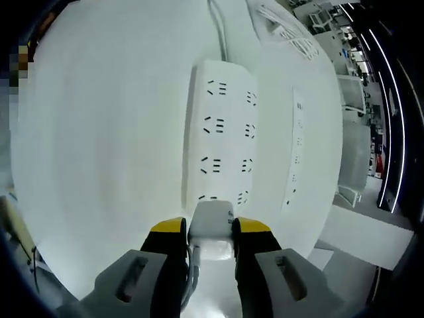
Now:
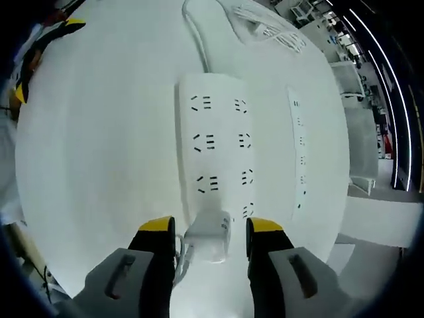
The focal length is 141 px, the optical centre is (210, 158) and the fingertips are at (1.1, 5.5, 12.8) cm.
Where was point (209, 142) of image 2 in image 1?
[219, 125]
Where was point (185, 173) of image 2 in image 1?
[190, 150]
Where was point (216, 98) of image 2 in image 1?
[231, 86]
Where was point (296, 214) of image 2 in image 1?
[284, 209]
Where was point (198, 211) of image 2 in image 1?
[197, 190]
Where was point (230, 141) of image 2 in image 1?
[237, 129]
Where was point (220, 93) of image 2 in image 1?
[236, 83]
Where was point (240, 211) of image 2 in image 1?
[235, 196]
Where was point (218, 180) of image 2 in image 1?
[221, 163]
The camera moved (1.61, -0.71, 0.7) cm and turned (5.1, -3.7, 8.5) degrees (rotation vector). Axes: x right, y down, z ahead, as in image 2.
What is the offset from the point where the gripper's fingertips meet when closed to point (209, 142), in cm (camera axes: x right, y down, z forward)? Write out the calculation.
Same point in image 1: (219, 125)
Lens distortion: small
Corrected for the turn = (219, 125) rotated by (-5.1, 3.7, -8.5) degrees = (224, 136)
Shift in x = 224 − 209 = 15 px
Pixels from centre = 224 − 210 = 14 px
Depth = (focal length × move right − pixels from centre × move ahead) ÷ shift = (141 × 1.61 − 14 × 0.7) ÷ 15 = (227.01 − 9.8) ÷ 15 = 217.21 ÷ 15 = 14.5 cm
Right of the camera = (x − centre x) × depth ÷ focal length = (209 − 210) × 14.5 ÷ 141 = -0.1 cm
Down from the camera = (y − centre y) × depth ÷ focal length = (142 − 158) × 14.5 ÷ 141 = -1.6 cm
Offset = (right, down, depth) − fingertips = (-0.1, -1.6, 14.5) − (1.1, 5.5, 12.8) = (-1.2, -7.1, 1.7) cm
Between the fingers? no
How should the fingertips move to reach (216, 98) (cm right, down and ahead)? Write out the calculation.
Same point in image 1: (231, 86)
Lens distortion: small
Corrected for the turn = (231, 86) rotated by (-5.1, 3.7, -8.5) degrees = (230, 98)
Shift in x = 230 − 216 = 14 px
Pixels from centre = 230 − 210 = 20 px
Depth = (focal length × move right − pixels from centre × move ahead) ÷ shift = (141 × 1.61 − 20 × 0.7) ÷ 14 = (227.01 − 14) ÷ 14 = 213.01 ÷ 14 = 15.2 cm
Right of the camera ≈ 0.7 cm
Down from the camera ≈ -6.9 cm
Offset = (right, down, depth) − fingertips = (0.7, -6.9, 15.2) − (1.1, 5.5, 12.8) = (-0.4, -12.4, 2.4) cm
Between the fingers? no
